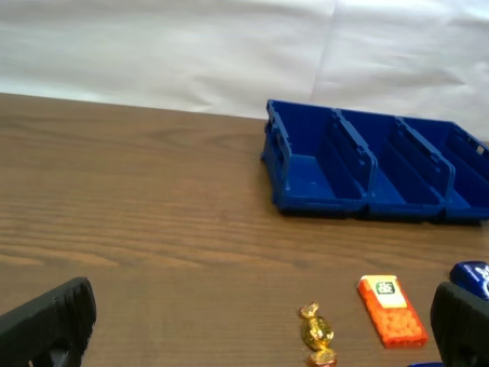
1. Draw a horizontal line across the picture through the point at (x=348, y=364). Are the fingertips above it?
Yep.
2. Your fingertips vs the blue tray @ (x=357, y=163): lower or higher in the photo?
The fingertips are lower in the photo.
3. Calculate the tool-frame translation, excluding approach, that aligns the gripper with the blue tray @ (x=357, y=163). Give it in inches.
To line the gripper up with the blue tray @ (x=357, y=163) in its own frame, it should move 3.9 inches to the right and 3.8 inches down.
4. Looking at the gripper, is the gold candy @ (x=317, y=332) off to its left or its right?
Right, no doubt.
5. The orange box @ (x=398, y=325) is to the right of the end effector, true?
Yep
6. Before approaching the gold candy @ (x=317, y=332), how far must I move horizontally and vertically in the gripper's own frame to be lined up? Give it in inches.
To center the gold candy @ (x=317, y=332) on the tool axis, the gripper moves 1.6 inches to the right and 6.3 inches down.
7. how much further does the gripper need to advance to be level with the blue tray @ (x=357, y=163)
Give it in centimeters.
About 30.3 centimeters.
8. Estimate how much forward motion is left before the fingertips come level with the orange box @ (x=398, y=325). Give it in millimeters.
138 millimeters in the pointing direction.
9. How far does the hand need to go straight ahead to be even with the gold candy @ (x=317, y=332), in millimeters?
Something like 121 millimeters.
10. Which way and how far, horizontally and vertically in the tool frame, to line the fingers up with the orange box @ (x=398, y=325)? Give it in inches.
Go 4.3 inches to the right and 6.6 inches down.
